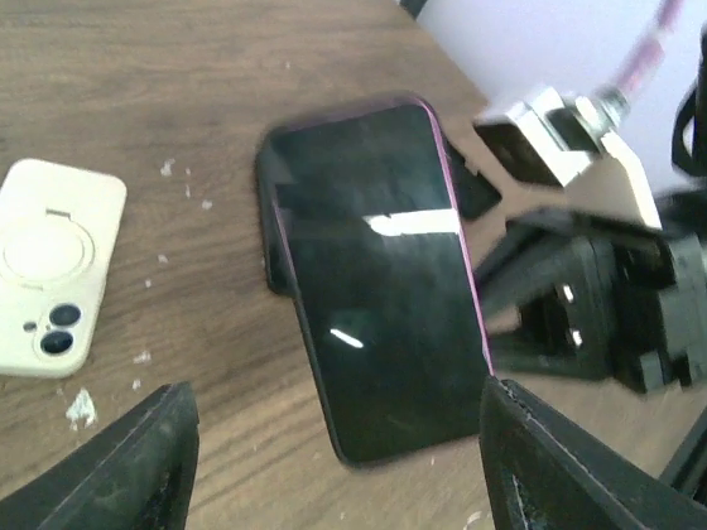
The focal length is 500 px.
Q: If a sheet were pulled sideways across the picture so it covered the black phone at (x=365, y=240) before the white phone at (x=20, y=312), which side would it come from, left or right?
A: right
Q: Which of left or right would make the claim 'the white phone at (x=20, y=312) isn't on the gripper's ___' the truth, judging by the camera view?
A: right
